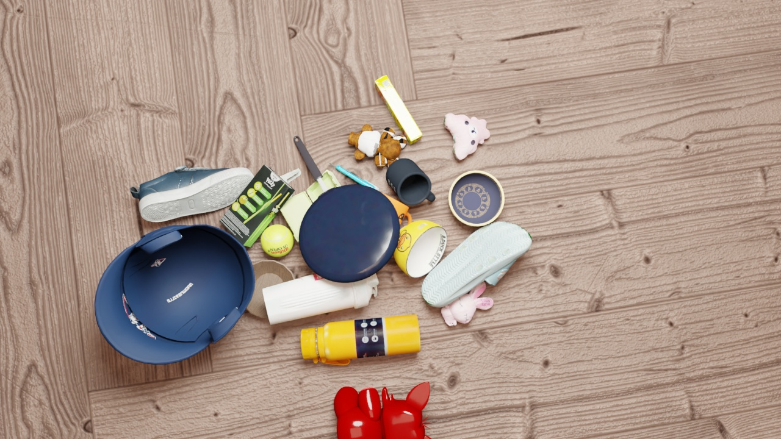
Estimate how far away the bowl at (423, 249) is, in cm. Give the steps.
Opposite edges: (419, 220), (419, 277)
Physical size parallel to the image plane: about 11.5 cm
Size in the image = 277 - 220 = 57 px
Focal length: about 560 px
Depth = focal length * physical size / size in the image = 560 * 11.5 / 57 = 113.0 cm
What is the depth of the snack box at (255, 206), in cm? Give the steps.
Opposite edges: (297, 169), (240, 243)
Physical size parallel to the image plane: about 18.8 cm
Size in the image = sqrt((297 - 240)^2 + (243 - 169)^2) = 93 px
Depth = focal length * physical size / size in the image = 560 * 18.8 / 93 = 113.2 cm
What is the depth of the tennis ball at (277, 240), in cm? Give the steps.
Opposite edges: (260, 240), (294, 240)
Physical size parallel to the image plane: about 6.8 cm
Size in the image = 294 - 260 = 34 px
Depth = focal length * physical size / size in the image = 560 * 6.8 / 34 = 112.0 cm
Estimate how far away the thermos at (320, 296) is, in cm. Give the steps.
Opposite edges: (264, 304), (378, 283)
Physical size parallel to the image plane: about 22.7 cm
Size in the image = sqrt((378 - 264)^2 + (304 - 283)^2) = 116 px
Depth = focal length * physical size / size in the image = 560 * 22.7 / 116 = 109.6 cm
